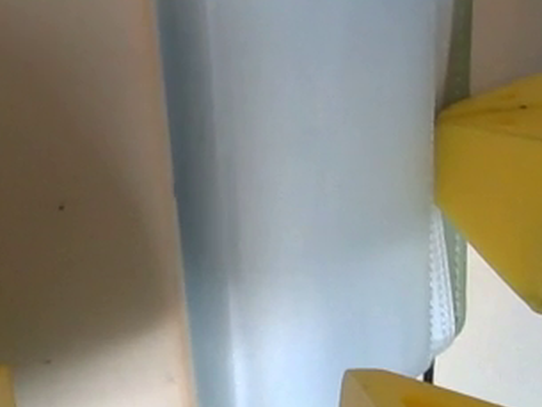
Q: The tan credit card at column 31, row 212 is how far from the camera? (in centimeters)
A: 9.2
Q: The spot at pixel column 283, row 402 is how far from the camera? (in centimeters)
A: 12.9
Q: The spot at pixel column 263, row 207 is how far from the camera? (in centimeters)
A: 11.5
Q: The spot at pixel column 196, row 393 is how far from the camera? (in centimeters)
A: 12.4
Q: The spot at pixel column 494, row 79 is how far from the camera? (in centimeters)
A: 16.7
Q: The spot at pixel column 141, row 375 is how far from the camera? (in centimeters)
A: 11.0
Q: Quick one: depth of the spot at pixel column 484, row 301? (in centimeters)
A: 18.6
